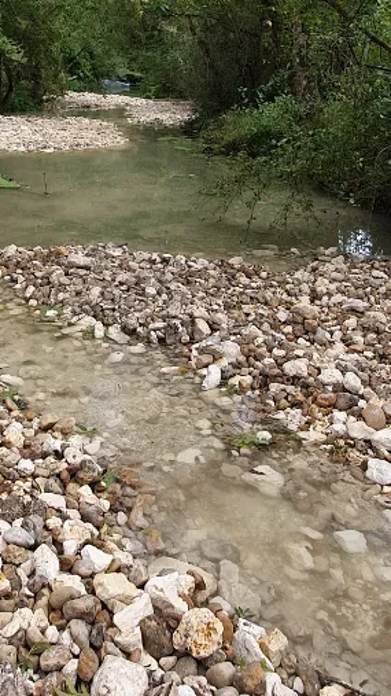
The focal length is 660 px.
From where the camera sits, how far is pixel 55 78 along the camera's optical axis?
15413 millimetres

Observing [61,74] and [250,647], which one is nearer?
[250,647]

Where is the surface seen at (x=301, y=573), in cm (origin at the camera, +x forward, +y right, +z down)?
(248, 34, 74)

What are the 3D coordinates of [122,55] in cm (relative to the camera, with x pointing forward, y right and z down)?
(2168, -251, -1020)

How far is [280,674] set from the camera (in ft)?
6.77

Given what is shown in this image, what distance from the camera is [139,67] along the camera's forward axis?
69.8 feet

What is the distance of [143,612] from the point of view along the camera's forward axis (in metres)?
2.11

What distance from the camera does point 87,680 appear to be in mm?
1935

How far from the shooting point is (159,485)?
2.82m

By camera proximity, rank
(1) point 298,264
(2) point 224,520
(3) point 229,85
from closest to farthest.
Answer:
(2) point 224,520 → (1) point 298,264 → (3) point 229,85

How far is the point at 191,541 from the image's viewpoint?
255 cm

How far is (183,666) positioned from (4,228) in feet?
16.4

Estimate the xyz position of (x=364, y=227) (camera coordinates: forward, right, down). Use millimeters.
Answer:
(6819, 1664, -1260)

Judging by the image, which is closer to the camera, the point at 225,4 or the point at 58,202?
the point at 58,202

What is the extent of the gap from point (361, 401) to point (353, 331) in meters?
0.83

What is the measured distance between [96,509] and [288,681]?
0.86 metres

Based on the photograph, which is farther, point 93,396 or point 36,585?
point 93,396

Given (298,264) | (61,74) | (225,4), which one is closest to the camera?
(298,264)

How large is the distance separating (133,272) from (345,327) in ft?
5.40

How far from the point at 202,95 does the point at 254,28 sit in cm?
291

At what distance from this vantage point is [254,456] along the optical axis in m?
3.09

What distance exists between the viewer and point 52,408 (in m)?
3.28

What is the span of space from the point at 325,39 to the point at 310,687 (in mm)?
4639
